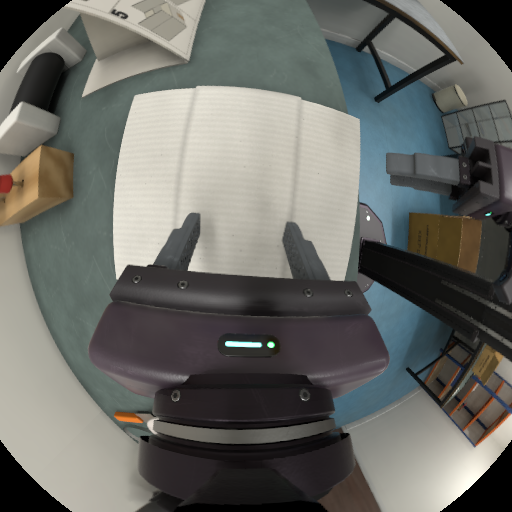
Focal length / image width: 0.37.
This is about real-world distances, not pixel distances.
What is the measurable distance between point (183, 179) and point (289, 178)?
115mm

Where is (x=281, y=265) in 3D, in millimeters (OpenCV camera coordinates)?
(29, 11, 216)

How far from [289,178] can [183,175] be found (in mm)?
116

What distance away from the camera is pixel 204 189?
18.8 centimetres

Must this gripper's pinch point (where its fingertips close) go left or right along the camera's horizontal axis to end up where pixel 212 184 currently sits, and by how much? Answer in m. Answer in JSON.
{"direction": "left", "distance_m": 0.035}

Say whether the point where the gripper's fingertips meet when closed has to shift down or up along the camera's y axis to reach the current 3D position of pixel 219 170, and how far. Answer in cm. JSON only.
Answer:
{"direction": "up", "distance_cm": 6.5}

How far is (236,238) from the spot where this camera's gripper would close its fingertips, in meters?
0.04

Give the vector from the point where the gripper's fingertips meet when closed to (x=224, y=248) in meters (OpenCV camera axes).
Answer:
(-0.023, 0.017, 0.044)

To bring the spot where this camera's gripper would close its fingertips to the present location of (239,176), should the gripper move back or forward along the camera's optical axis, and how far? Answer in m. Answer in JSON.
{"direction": "forward", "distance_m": 0.027}

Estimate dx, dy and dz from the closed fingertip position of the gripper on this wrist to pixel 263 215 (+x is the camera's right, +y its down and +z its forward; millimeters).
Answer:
(20, -18, 40)

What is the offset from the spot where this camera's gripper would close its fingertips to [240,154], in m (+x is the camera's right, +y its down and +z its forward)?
(-0.005, -0.083, 0.022)

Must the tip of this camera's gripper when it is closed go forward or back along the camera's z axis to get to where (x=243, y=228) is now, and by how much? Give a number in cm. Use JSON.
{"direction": "forward", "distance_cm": 4.1}

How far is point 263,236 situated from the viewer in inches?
8.13

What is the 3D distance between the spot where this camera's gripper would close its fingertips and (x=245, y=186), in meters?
0.06

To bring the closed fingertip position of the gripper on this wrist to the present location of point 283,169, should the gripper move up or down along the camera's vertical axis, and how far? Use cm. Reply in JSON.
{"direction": "up", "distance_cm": 6.9}

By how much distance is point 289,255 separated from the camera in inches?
5.65

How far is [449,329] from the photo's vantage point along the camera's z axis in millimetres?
1614

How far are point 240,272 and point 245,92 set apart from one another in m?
0.21

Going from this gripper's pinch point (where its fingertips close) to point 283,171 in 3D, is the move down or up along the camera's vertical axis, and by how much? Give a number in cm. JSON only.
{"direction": "up", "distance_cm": 6.7}

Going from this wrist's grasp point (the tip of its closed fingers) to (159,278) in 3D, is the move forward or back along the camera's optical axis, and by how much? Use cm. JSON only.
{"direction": "back", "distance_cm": 9.2}
